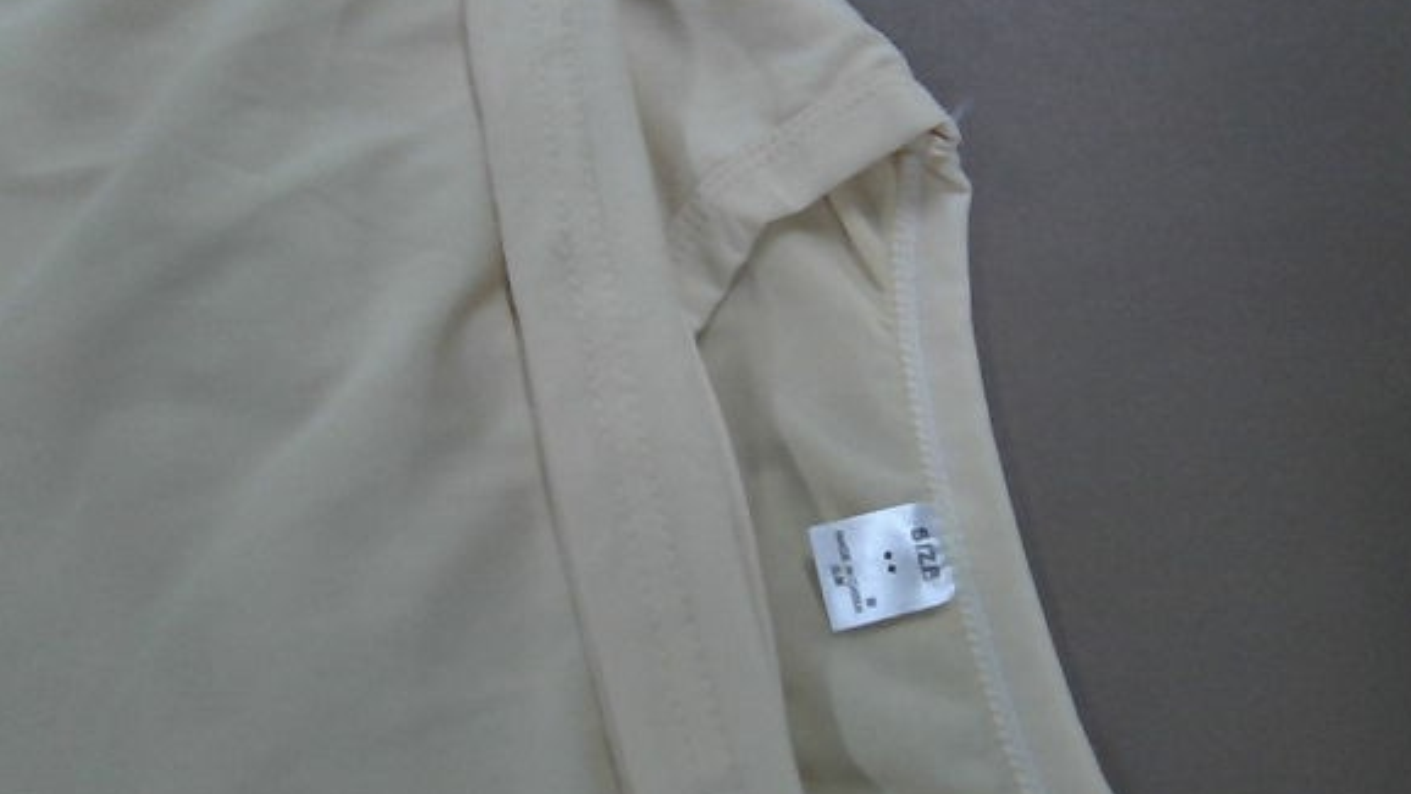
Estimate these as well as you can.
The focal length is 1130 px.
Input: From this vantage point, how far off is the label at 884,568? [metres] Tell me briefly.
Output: 0.222 m.
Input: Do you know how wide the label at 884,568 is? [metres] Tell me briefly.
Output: Around 0.025 m, I'd say.
